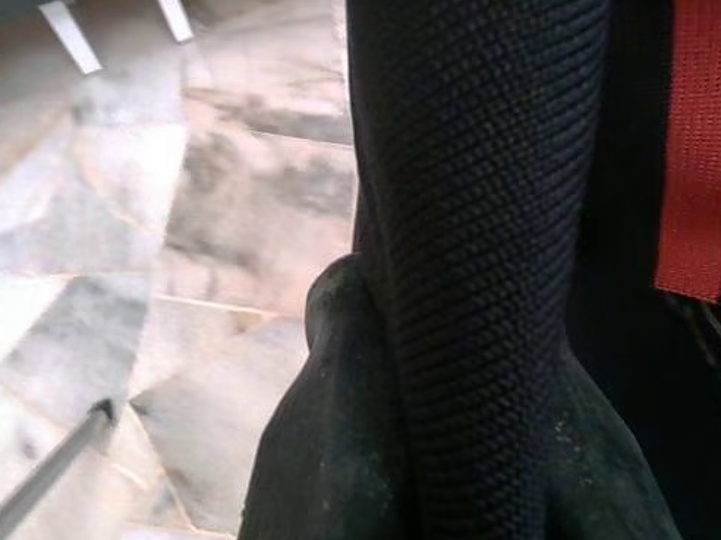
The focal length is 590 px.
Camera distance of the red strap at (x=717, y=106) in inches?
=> 3.6 inches.
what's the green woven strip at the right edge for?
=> the strip there is red, not green, and its use isn't clear
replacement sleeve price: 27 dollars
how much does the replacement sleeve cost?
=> 27 dollars
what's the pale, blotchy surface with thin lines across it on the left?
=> it looks like a surface of marble or stone pieces, probably a floor.
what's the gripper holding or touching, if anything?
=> it's hard to tell if anything is held, but a long black thing with a ridged texture runs down the middle between dark, smooth parts.
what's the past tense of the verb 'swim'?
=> swam
